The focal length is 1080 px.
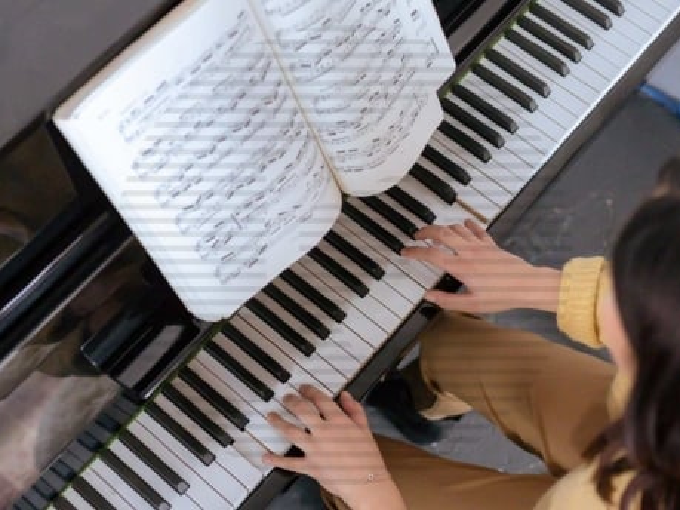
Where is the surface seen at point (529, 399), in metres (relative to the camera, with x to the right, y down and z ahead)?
(0.24, 0.18, 1.35)

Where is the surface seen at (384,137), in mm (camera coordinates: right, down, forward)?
(46, -121, 1112)

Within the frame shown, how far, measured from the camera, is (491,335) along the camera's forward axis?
1429mm

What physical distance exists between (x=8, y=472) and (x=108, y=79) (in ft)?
1.48

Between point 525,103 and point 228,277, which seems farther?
point 525,103

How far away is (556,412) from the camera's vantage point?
1.31 m

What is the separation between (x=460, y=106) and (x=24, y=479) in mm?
663

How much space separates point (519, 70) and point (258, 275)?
490mm

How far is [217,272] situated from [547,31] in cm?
61

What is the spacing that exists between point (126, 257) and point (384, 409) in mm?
849

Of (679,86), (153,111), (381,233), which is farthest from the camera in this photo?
(679,86)

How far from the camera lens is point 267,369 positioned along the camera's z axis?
3.88 ft

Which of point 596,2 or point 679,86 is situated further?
point 679,86

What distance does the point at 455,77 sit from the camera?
1291 millimetres

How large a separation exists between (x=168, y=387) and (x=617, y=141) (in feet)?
3.75

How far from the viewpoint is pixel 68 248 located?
96 cm

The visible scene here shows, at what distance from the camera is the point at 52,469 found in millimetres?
1121

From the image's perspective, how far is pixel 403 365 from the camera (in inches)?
69.0

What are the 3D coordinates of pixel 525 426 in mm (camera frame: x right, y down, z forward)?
(234, 216, 1365)

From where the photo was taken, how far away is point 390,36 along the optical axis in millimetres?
1043

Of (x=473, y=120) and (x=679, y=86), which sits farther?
(x=679, y=86)

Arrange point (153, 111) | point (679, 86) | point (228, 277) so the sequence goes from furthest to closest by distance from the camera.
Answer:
1. point (679, 86)
2. point (228, 277)
3. point (153, 111)

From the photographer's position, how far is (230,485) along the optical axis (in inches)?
45.3
